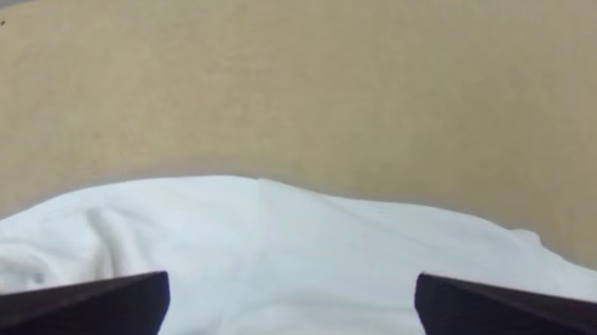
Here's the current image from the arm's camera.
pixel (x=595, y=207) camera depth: 0.30 metres
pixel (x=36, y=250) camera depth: 0.25 metres
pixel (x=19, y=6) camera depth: 0.38 metres
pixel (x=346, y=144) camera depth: 0.31 metres
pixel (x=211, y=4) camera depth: 0.37 metres
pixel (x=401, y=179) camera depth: 0.30 metres
